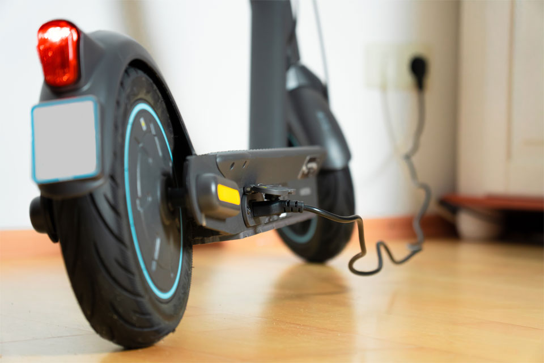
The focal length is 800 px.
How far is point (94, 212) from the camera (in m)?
0.64
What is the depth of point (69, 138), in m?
0.64
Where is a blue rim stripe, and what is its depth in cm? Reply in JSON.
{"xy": [130, 206], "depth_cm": 67.1}
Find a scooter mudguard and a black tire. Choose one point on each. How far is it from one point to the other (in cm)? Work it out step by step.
Scooter mudguard: pixel (94, 114), depth ≈ 63.8 cm
Black tire: pixel (114, 242), depth ≈ 65.0 cm
Difference across the image ≈ 10.4 cm
Depth difference = 65.0 − 63.8 = 1.2 cm
Distance = √(difference across the image² + depth difference²) = √(10.4² + 1.2²) = 10.5 cm
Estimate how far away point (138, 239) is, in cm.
67.9
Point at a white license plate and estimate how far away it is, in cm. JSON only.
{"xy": [65, 140], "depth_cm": 63.7}
